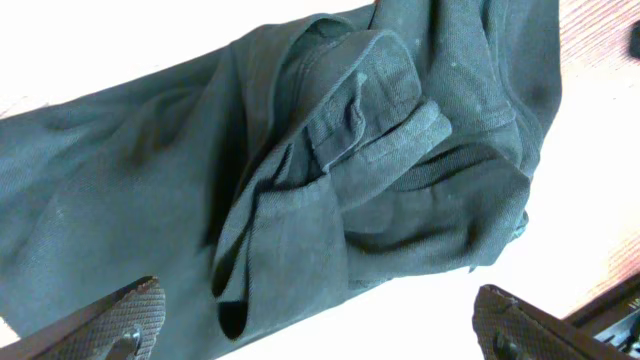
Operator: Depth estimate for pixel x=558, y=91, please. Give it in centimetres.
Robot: It's roughly 22.6 cm from the lens.
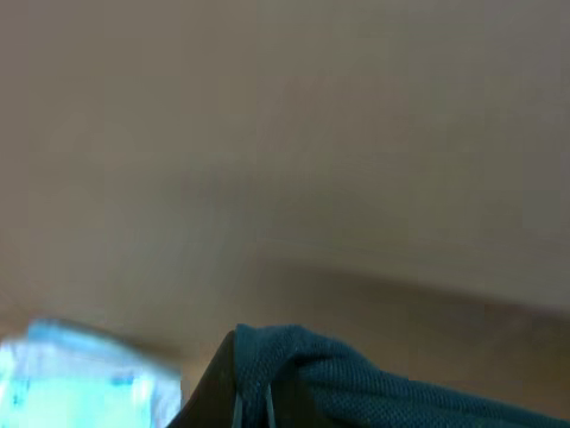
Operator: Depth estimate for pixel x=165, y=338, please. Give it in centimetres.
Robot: It's roughly 53.6 cm from the lens.
